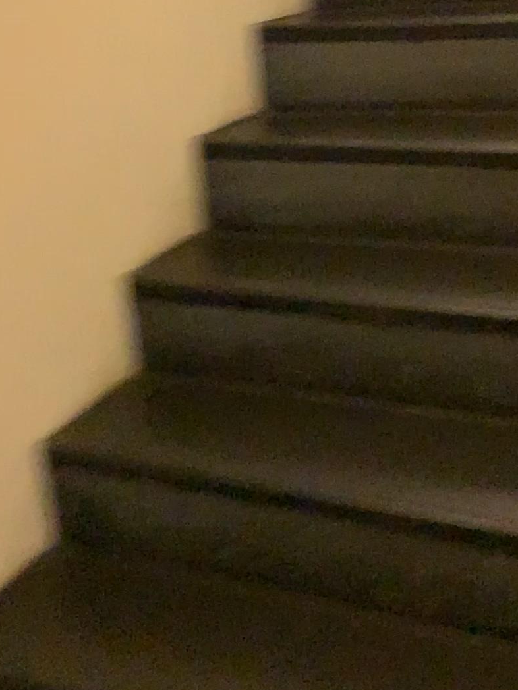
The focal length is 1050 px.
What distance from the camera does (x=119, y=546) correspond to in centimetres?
157

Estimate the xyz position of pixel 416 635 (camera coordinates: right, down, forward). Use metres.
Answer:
(0.20, 0.37, 1.36)

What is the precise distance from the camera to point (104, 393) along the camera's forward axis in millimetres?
1667

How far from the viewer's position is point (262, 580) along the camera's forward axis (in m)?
1.47

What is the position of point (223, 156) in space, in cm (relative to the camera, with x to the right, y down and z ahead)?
(-6, -34, 188)

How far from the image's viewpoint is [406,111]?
195cm

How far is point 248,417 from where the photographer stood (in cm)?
160

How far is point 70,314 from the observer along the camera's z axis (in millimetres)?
1558

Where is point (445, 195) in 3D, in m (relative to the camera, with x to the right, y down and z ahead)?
(0.31, -0.25, 1.72)

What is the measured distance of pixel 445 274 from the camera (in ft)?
5.34

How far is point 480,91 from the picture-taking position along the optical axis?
1888mm

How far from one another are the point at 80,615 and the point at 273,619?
26 centimetres

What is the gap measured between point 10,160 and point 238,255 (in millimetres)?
551

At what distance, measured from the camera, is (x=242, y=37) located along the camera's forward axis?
1.95m

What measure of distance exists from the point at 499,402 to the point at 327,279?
0.34 metres
